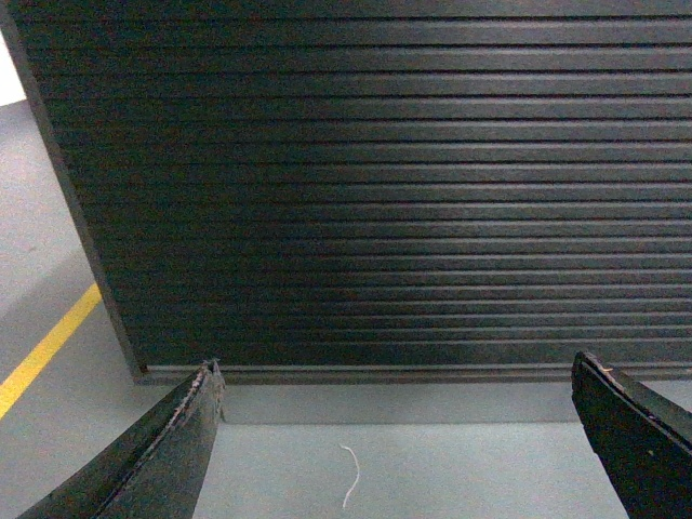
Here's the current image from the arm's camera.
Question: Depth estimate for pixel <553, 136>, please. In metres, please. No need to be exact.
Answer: 0.46

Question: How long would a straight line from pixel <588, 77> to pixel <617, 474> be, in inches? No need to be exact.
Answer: 18

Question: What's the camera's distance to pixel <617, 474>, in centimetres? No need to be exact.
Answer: 9

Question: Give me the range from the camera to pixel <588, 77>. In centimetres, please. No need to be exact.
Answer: 43

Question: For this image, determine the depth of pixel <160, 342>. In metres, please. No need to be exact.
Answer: 0.61

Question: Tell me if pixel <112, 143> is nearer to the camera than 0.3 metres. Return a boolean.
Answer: false

